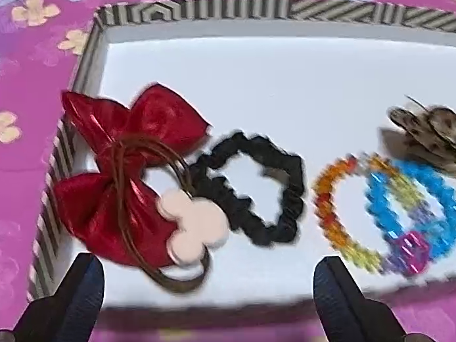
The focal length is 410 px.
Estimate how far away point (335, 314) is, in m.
0.098
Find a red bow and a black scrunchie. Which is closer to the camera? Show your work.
Red bow: at (86, 200), depth: about 18.2 cm
Black scrunchie: at (261, 150), depth: about 21.7 cm
Depths: 18.2 < 21.7
Answer: red bow
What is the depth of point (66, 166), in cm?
19.9
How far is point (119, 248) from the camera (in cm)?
18.3
